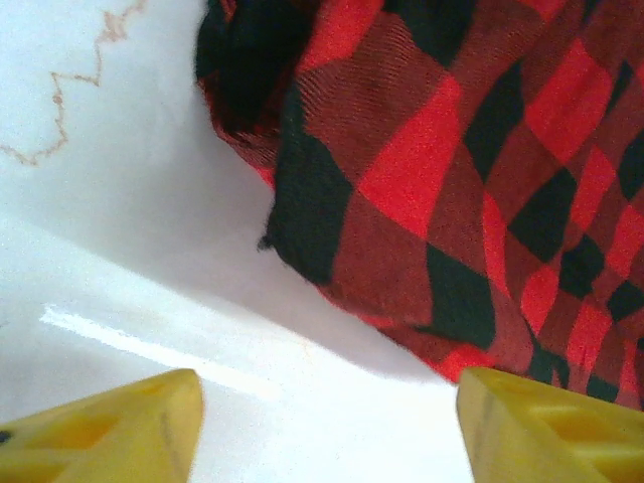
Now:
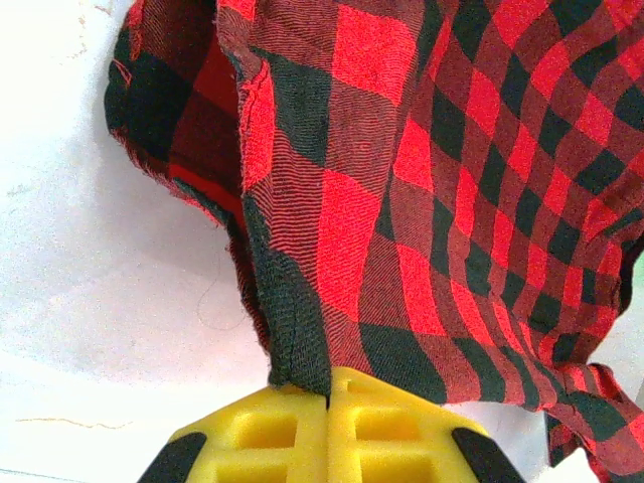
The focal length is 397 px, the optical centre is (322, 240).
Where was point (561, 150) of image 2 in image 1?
out of view
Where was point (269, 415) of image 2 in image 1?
moved
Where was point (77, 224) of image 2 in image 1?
[67, 354]
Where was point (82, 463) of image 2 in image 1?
out of view
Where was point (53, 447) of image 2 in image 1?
out of view
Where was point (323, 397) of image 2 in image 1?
on the gripper
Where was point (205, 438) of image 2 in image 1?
on the gripper
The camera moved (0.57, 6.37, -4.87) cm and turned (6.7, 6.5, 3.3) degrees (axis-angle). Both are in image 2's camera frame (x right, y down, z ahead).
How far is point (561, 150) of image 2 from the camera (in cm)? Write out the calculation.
In image 1: out of view, so can't triangulate
Depth ≈ 34.2 cm
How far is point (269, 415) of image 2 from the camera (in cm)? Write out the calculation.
In image 1: it moved, so can't triangulate
Depth ≈ 7.1 cm
